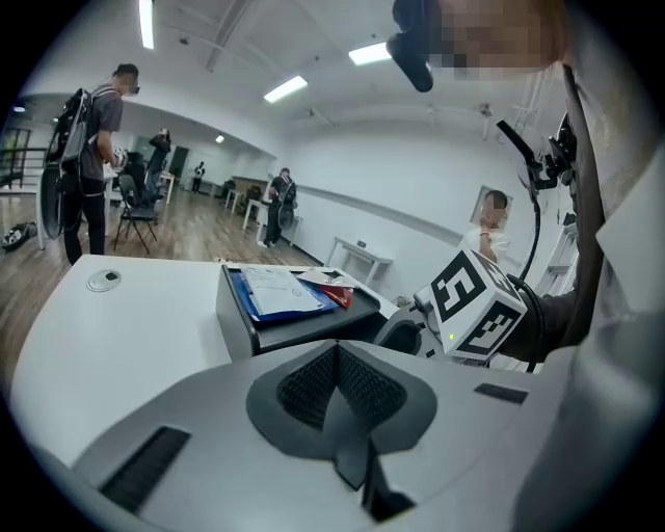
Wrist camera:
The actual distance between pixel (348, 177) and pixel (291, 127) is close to 2.7 metres.
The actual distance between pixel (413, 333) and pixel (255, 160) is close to 5.9 metres.
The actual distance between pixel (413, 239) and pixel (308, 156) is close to 3.0 metres.
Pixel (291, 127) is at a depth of 3.4 metres.
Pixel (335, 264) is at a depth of 2.9 metres.
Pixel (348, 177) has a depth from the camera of 2.7 metres.
